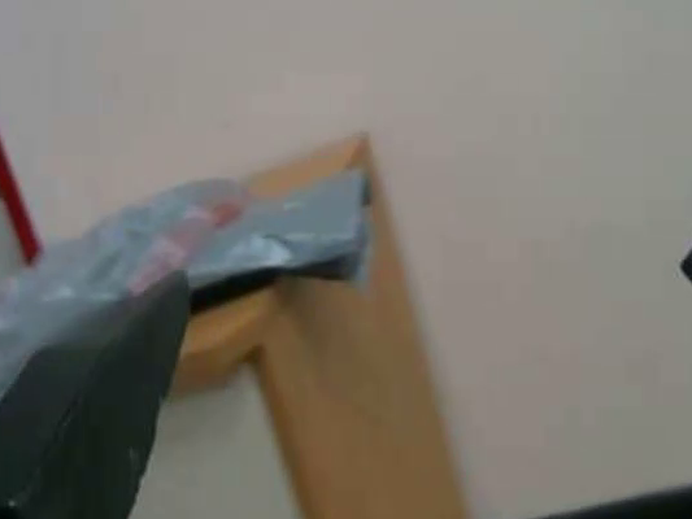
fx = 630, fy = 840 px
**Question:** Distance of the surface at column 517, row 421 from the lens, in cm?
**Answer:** Around 72.8 cm.

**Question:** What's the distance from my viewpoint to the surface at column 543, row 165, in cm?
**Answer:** Roughly 63.1 cm from the viewpoint.

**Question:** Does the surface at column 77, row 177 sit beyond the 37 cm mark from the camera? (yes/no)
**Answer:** yes

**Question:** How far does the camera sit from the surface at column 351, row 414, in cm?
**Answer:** The camera is 46.8 cm from the surface at column 351, row 414.

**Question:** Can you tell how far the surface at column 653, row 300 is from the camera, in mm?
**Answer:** 652 mm from the camera.

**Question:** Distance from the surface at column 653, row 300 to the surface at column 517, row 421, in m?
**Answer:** Looks like 0.184 m.

